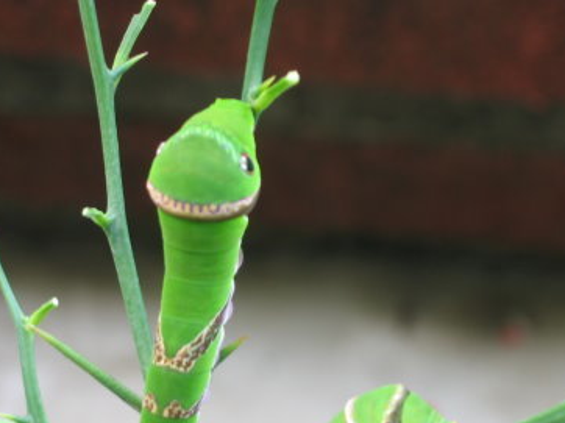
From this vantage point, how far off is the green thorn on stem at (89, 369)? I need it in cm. approx. 17.4 cm
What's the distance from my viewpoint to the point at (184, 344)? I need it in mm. approx. 171 mm
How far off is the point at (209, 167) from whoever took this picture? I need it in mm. approx. 158 mm
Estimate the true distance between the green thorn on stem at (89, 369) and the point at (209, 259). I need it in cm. approx. 1.9 cm
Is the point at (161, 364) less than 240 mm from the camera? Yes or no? yes
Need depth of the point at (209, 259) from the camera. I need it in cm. approx. 16.6 cm
